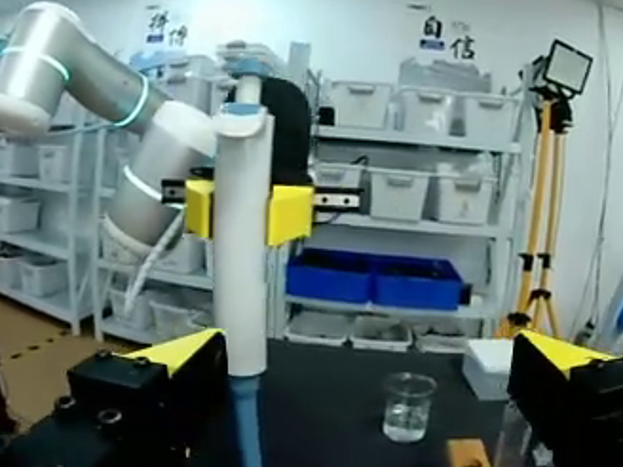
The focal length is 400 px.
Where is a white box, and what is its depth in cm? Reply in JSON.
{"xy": [358, 101], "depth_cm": 190.6}
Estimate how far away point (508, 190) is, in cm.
222.3
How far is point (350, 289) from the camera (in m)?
1.877
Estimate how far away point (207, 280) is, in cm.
195.6
